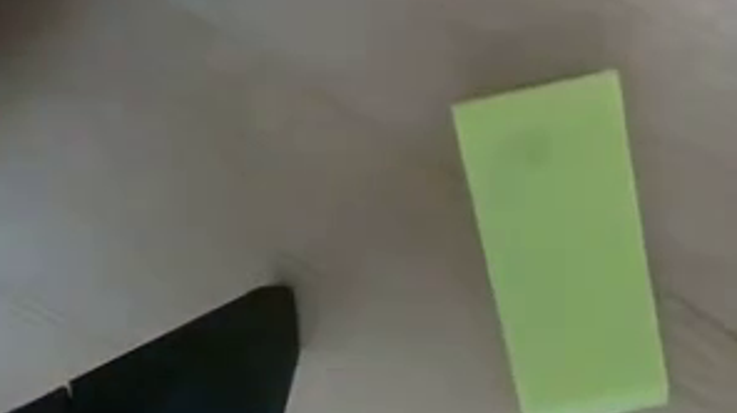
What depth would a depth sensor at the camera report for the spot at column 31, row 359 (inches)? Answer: 4.8
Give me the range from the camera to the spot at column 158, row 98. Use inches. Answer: 4.2
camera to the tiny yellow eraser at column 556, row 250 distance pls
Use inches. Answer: 4.1
